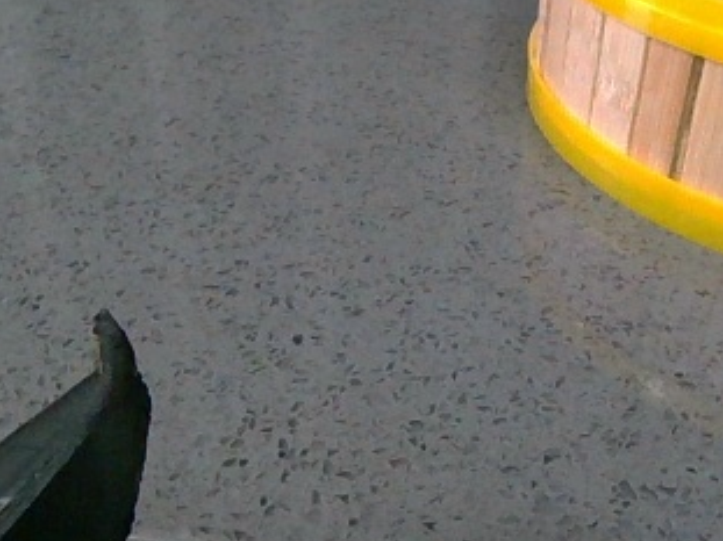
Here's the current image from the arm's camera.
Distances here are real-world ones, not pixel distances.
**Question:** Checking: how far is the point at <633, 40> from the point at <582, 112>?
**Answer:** 3.4 centimetres.

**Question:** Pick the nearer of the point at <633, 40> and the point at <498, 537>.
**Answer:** The point at <498, 537>.

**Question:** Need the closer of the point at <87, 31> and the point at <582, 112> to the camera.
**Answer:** The point at <582, 112>.

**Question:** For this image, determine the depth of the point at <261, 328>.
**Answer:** 21.9 centimetres.

